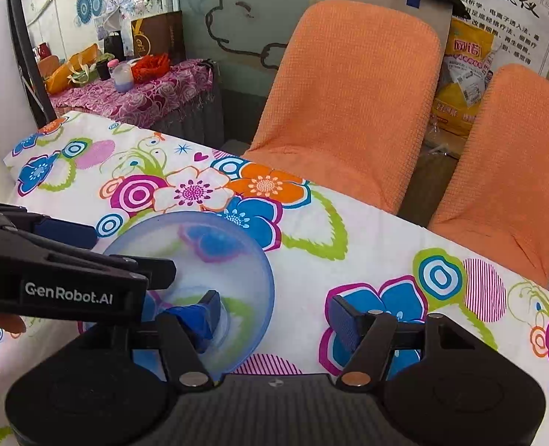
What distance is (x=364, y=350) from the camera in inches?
2.67

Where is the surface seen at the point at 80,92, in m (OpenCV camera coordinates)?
(-1.047, -0.715, 1.103)

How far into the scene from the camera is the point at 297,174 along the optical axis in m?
0.617

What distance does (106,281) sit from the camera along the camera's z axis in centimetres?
7.9

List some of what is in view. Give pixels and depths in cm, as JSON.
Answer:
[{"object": "translucent blue bowl", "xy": [217, 263], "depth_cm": 17.5}, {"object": "purple cloth", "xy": [144, 93], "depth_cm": 94.9}, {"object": "yellow bag", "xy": [462, 81], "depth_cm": 62.7}, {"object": "flowered tablecloth", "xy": [370, 241], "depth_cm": 19.7}]

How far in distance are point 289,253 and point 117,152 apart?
0.227m

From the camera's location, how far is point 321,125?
0.606 meters

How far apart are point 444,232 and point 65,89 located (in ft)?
6.414

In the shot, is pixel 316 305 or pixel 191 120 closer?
pixel 316 305

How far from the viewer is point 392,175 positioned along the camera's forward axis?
20.95 inches

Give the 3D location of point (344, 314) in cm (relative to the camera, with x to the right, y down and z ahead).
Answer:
(3.0, 3.8, 11.0)

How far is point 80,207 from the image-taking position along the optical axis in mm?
215

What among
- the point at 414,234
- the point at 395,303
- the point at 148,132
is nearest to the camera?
the point at 395,303

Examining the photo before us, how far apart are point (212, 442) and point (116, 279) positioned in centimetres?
6.6

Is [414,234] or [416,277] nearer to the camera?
[416,277]

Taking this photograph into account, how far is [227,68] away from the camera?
1.237 metres

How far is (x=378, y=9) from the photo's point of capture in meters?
0.419

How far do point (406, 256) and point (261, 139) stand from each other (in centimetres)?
54.8
